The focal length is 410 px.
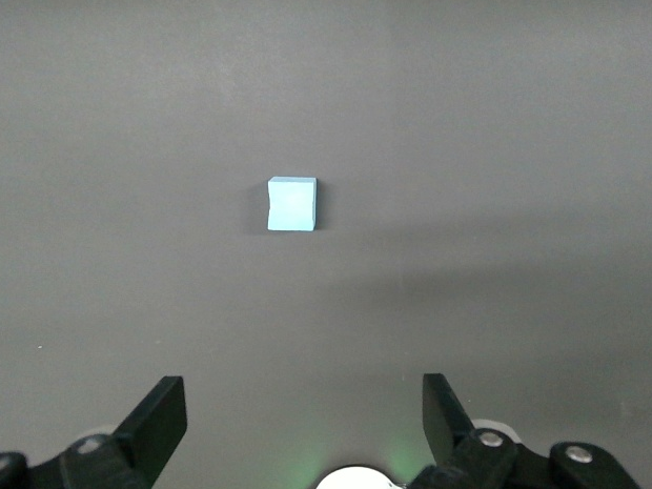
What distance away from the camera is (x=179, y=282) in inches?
24.04

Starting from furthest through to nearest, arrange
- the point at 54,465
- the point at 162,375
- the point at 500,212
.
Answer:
the point at 162,375
the point at 500,212
the point at 54,465

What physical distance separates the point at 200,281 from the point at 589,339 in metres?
0.60

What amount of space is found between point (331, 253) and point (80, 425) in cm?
51.8

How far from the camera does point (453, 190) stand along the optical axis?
22.30 inches

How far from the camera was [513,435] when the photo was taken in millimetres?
670

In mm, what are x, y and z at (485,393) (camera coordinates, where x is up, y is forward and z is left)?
(-242, 651, -258)

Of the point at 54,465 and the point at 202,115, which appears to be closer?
the point at 54,465

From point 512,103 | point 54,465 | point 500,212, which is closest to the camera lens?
point 54,465

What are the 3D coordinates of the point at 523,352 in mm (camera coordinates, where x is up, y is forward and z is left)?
(-170, 630, -309)

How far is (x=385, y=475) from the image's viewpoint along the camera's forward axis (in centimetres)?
69.5

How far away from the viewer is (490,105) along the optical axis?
536 millimetres

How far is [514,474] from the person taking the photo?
97 mm

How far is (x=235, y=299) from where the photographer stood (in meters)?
0.62

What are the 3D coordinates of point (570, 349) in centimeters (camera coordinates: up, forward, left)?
(-16.5, 62.7, -38.3)

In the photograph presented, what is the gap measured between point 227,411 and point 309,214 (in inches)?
14.91

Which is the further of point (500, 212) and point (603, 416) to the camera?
point (603, 416)

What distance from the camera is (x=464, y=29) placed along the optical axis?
51.3cm

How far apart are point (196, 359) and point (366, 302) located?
28.4 cm

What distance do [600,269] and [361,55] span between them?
1.519 ft

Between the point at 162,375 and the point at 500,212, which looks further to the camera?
the point at 162,375

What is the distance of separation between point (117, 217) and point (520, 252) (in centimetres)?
58.5

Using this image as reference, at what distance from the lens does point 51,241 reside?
1.960ft
